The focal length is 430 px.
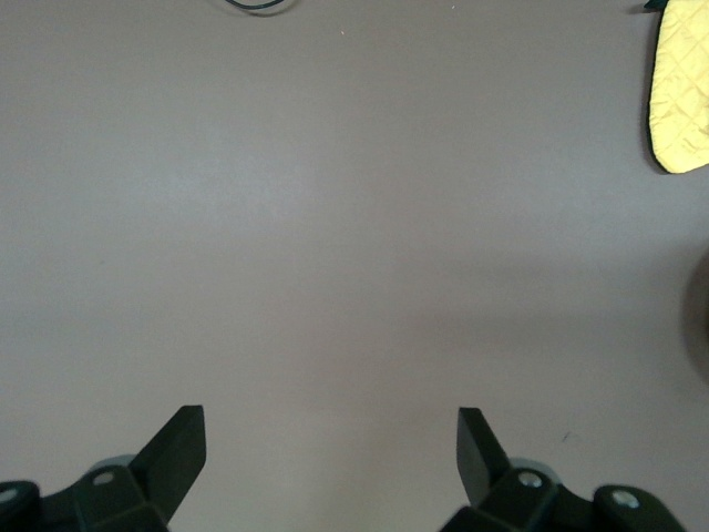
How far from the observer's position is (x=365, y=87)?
0.599 m

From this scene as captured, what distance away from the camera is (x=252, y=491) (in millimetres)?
680

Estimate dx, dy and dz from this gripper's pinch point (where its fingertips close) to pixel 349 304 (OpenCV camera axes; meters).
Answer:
(-0.002, -0.013, 0.473)

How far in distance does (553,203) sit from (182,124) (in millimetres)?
544

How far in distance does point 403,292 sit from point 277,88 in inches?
13.46

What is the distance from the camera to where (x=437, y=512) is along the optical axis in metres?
0.678

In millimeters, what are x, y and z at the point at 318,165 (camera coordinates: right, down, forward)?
(-56, -150, 614)

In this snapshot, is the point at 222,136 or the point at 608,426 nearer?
the point at 222,136

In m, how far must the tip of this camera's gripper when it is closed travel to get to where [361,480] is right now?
0.575

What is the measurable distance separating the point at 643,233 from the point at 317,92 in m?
0.509

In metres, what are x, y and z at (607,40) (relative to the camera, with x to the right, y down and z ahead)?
(0.343, -0.317, 0.585)

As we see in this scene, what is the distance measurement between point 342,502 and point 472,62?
688mm

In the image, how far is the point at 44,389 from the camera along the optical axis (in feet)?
2.187

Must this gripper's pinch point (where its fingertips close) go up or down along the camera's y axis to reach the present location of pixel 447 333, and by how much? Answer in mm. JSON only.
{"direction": "down", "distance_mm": 30}

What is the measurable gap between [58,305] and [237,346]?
0.282m

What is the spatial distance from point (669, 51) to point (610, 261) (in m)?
0.288

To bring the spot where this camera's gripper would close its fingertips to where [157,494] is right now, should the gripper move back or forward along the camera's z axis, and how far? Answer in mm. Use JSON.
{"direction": "back", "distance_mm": 45}

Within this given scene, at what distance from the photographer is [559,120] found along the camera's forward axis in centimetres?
59.9

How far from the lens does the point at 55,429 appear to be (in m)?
0.674

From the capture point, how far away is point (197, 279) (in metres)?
0.639

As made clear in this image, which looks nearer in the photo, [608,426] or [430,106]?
[430,106]

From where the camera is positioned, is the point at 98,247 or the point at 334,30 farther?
the point at 98,247

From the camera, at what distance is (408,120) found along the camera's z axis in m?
0.604

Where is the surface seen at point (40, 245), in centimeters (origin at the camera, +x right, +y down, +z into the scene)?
(-47.6, -3.8, 63.8)

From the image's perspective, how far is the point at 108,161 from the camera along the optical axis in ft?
2.035
